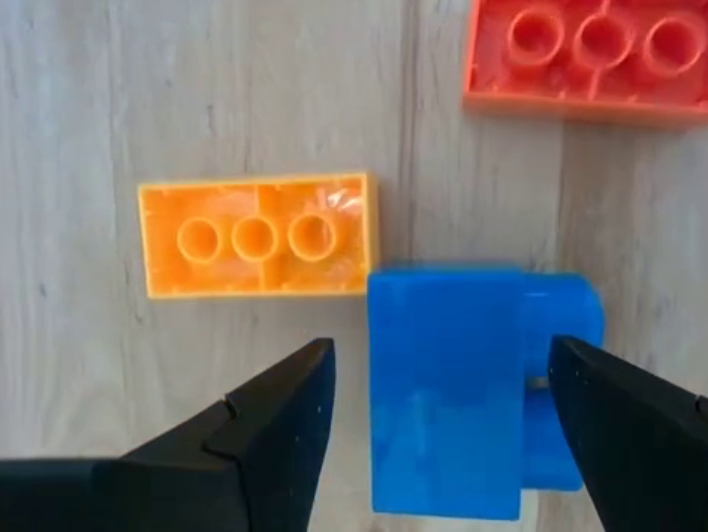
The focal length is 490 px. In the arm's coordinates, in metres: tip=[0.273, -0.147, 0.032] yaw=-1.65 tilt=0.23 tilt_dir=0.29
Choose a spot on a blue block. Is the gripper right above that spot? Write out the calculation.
Blue block: at (458, 390)
Where the gripper would land: (439, 341)
Gap right in the image ≈ 0.004 m
Gap up in the image ≈ -0.013 m
Image right, in the arm's axes = (cos(yaw), sin(yaw)) = (cos(-1.65), sin(-1.65)) = (-0.079, -0.997)
Image up, in the arm's axes = (-sin(yaw), cos(yaw)) = (0.997, -0.079)
Move = gap right * image right + gap up * image up = 0.004 * (-0.079, -0.997) + (-0.013) * (0.997, -0.079) = (-0.013, -0.003) m
Goal = tip + move = (0.273, -0.147) + (-0.013, -0.003) = (0.260, -0.150) m
Length of the move = sqrt((-0.013)^2 + (-0.003)^2) = 0.013 m
Lined up (within 0.02 m)? 0.013 < 0.02, so yes
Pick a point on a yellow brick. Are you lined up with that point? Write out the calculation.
Yellow brick: at (255, 237)
Where the gripper would land: (439, 341)
Gap right in the image ≈ -0.051 m
Gap up in the image ≈ 0.024 m
Image right, in the arm's axes = (cos(yaw), sin(yaw)) = (cos(-1.65), sin(-1.65)) = (-0.079, -0.997)
Image up, in the arm's axes = (-sin(yaw), cos(yaw)) = (0.997, -0.079)
Move = gap right * image right + gap up * image up = -0.051 * (-0.079, -0.997) + 0.024 * (0.997, -0.079) = (0.028, 0.049) m
Goal = tip + move = (0.273, -0.147) + (0.028, 0.049) = (0.301, -0.098) m
Length of the move = sqrt(0.028^2 + 0.049^2) = 0.056 m
Lined up (within 0.02 m)? 0.056 >= 0.02, so no
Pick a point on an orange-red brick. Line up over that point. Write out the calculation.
Orange-red brick: at (603, 48)
Where the gripper would land: (439, 341)
Gap right in the image ≈ 0.038 m
Gap up in the image ≈ 0.069 m
Image right, in the arm's axes = (cos(yaw), sin(yaw)) = (cos(-1.65), sin(-1.65)) = (-0.079, -0.997)
Image up, in the arm's axes = (-sin(yaw), cos(yaw)) = (0.997, -0.079)
Move = gap right * image right + gap up * image up = 0.038 * (-0.079, -0.997) + 0.069 * (0.997, -0.079) = (0.066, -0.043) m
Goal = tip + move = (0.273, -0.147) + (0.066, -0.043) = (0.339, -0.190) m
Length of the move = sqrt(0.066^2 + (-0.043)^2) = 0.079 m
Lined up to begin with (within 0.02 m)? 0.079 >= 0.02, so no
